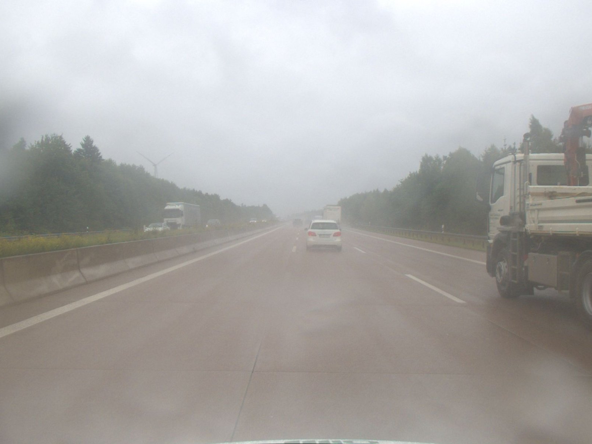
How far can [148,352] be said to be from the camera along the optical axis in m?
6.79

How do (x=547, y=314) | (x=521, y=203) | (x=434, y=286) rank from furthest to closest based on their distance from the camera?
(x=434, y=286), (x=521, y=203), (x=547, y=314)

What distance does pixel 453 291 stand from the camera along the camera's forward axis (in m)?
13.1

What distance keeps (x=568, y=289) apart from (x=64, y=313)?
822cm

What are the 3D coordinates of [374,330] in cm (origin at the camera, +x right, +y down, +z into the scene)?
(112, 147, 850)

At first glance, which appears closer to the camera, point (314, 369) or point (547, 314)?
point (314, 369)

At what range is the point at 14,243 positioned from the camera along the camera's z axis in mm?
11431

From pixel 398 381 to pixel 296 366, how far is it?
111 centimetres

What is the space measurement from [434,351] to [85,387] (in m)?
3.97

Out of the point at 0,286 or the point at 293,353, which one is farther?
the point at 0,286

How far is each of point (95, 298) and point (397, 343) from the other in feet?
21.4

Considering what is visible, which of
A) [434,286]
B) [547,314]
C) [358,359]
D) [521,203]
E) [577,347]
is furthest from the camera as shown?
[434,286]

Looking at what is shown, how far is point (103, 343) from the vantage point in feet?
23.8

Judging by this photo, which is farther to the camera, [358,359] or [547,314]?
[547,314]

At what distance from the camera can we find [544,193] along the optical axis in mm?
11001

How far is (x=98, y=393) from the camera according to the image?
5372mm

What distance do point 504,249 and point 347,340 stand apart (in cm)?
547

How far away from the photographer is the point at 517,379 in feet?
19.5

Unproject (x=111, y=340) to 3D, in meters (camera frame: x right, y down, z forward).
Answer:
(-2.33, 1.43, 7.58)

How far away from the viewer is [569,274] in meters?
9.71

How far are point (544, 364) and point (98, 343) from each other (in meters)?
5.16

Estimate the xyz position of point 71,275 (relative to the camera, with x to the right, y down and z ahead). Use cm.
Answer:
(-495, 113, 1324)

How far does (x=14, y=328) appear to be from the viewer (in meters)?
8.40
